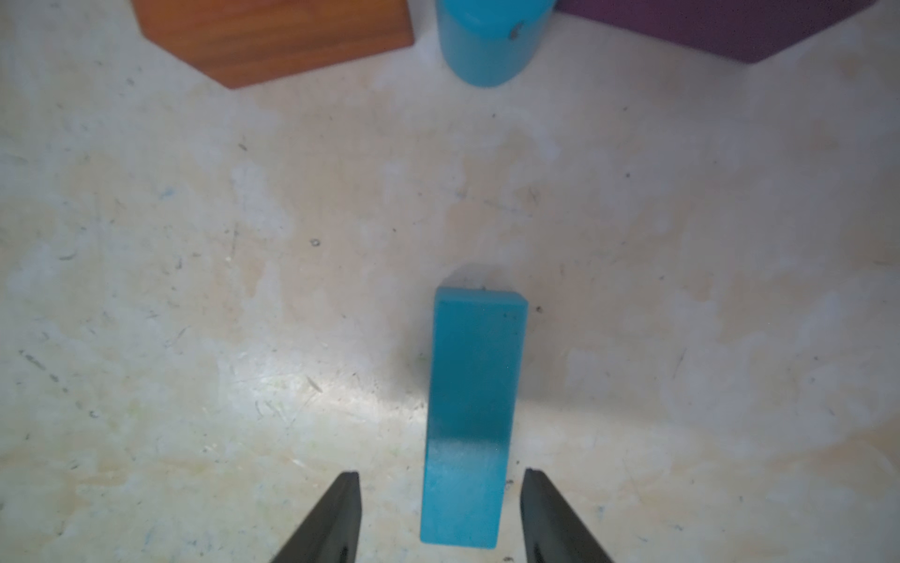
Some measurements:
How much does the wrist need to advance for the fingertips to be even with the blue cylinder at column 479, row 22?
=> approx. 2.0 centimeters
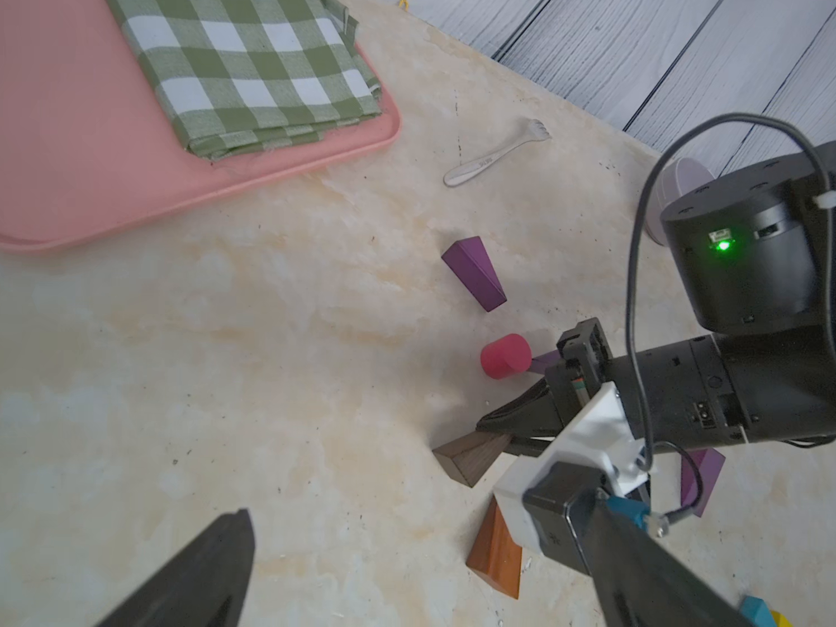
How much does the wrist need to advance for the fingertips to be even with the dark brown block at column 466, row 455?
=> approx. 12.5 centimeters
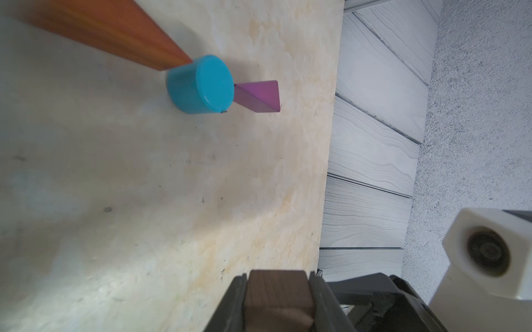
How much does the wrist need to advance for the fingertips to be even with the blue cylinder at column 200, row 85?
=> approx. 4.0 centimeters
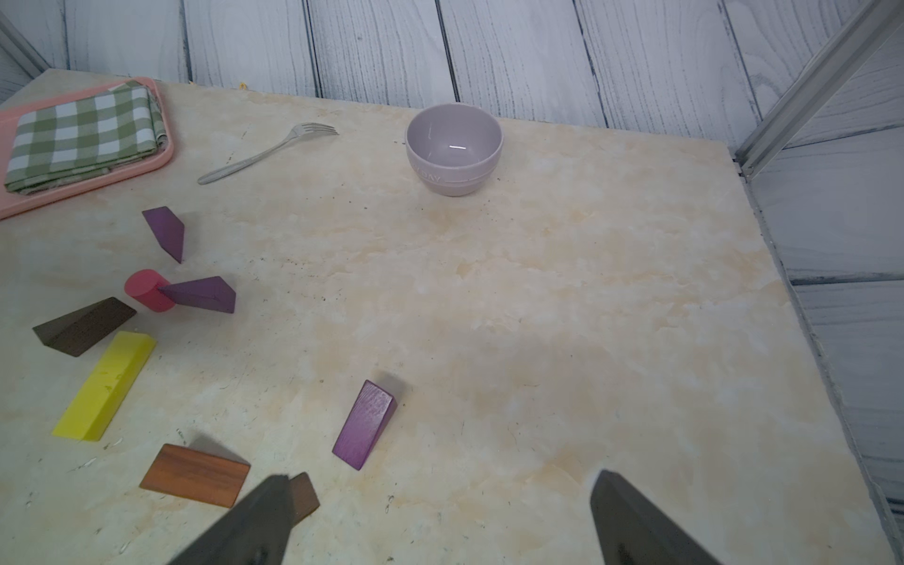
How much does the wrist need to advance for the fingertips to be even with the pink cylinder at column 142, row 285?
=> approx. 21.3 centimeters
